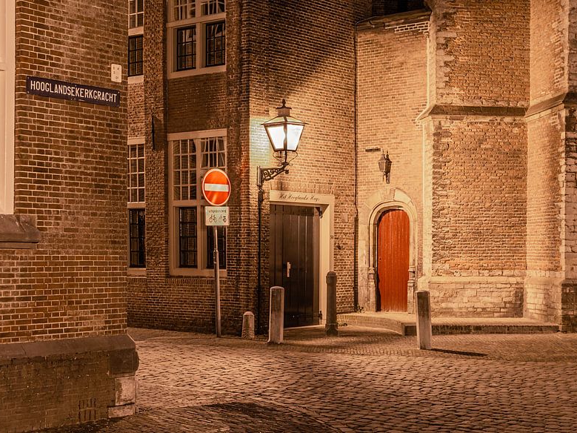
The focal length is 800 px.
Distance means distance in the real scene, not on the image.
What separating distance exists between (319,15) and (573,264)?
746 centimetres

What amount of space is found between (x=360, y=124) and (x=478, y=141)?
285 centimetres

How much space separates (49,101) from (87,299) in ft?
6.57

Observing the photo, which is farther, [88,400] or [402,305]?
[402,305]

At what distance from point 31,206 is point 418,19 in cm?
1218

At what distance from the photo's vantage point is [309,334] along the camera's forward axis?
52.4ft

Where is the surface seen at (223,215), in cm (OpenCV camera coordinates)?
(-117, -2, 1437)

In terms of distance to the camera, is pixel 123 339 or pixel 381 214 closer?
pixel 123 339

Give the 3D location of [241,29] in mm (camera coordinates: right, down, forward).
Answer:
(-937, -3697, 15869)

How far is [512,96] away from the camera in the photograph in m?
17.3

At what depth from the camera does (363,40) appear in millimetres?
18574

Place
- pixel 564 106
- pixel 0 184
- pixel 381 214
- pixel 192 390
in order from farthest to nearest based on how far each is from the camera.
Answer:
pixel 381 214, pixel 564 106, pixel 192 390, pixel 0 184

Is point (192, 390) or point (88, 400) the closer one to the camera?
point (88, 400)

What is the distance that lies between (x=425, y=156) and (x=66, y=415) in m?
11.6

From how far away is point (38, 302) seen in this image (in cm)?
767

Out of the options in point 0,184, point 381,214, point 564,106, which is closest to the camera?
point 0,184

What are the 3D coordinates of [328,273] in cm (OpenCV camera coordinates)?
(77, 109, 1546)

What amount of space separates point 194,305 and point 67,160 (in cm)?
885

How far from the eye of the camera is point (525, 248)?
17.2 metres

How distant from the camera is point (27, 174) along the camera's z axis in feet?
25.1

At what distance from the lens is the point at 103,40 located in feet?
27.4

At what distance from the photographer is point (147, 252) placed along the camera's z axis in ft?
56.5

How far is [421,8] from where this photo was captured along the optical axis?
19.1m
